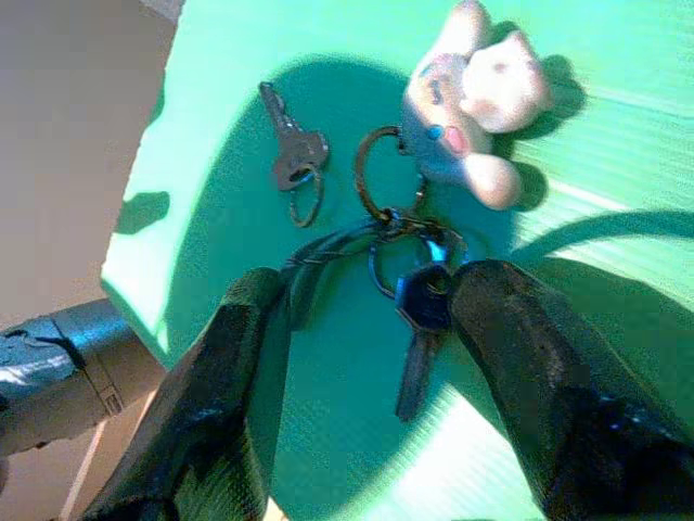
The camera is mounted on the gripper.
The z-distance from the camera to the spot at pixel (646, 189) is 90 mm.
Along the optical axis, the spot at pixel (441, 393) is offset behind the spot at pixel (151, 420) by 47 mm.
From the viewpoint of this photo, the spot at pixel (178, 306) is 214 mm away.
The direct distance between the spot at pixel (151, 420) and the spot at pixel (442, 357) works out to 71 mm.
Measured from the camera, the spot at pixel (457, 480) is 103 mm away.
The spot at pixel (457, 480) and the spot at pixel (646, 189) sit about 77 mm from each other.
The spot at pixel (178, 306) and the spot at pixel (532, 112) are 179 mm apart.
